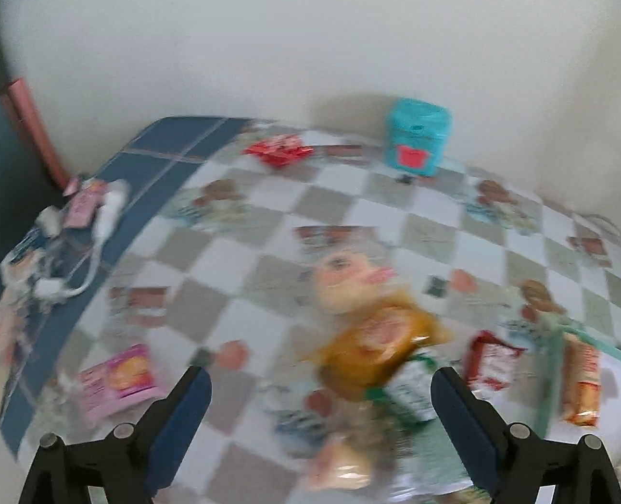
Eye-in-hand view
**Question:** Who is nearer to the camera, the red wrapper at pixel 276,149 or the green-white pack at pixel 410,392?
**Answer:** the green-white pack

**Question:** What's the length of the vector from the yellow-orange pack at pixel 378,343 to the green-white pack at pixel 410,392?
**Answer:** 4.4 cm

**Question:** Judging from the image, how far is the red packet at pixel 489,360 from the teal tin at pixel 416,136?
**Answer:** 27.4 cm

**Question:** How much farther from the viewer is the teal tin at pixel 416,136 than the red packet at pixel 489,360?
**Answer:** 13.1 cm

**Question:** What's the distance from my viewpoint to the pink packet at pixel 120,382?
**Answer:** 20.3 cm

**Question:** Quick one: the yellow-orange pack at pixel 378,343 or the surface at 226,342, which is farther out from the camera?
**Answer:** the surface at 226,342

**Question:** From where this photo was taken, how far away is the surface at 243,46?
**Answer:** 41.3 cm

**Question:** Need to know the nearer one: the surface at 352,50 or the surface at 408,502.
**Answer:** the surface at 408,502

